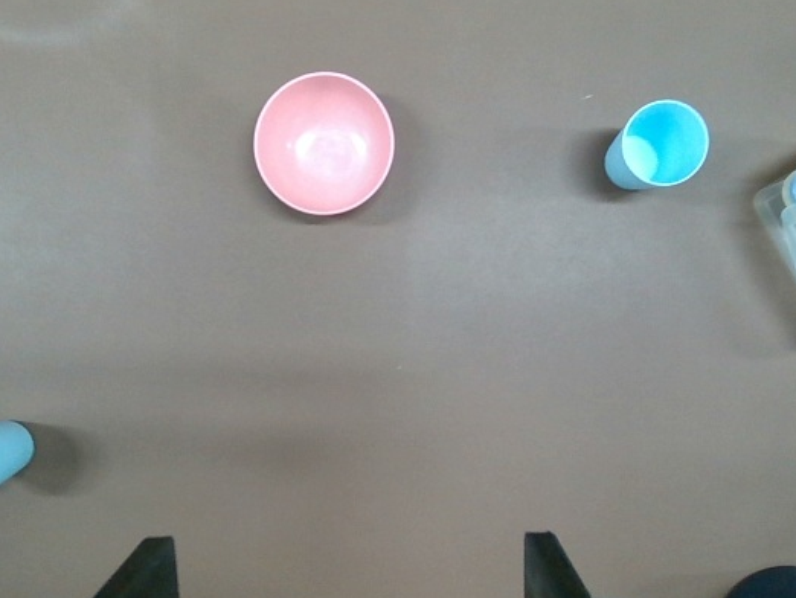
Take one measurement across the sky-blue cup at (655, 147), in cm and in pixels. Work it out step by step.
True span ≈ 7.9 cm
Opposite edges: (629, 121), (686, 178)
Span in the image = √((686 − 629)² + (178 − 121)²) = 81 px
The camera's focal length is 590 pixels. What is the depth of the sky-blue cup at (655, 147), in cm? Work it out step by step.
Depth = focal length × true span / span in the image = 590 × 7.9 / 81 = 57.5 cm
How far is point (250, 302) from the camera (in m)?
0.618
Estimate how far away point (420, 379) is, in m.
0.619
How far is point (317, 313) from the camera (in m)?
0.617
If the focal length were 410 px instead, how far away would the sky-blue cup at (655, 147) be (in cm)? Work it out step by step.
Depth = focal length × true span / span in the image = 410 × 7.9 / 81 = 40.0 cm
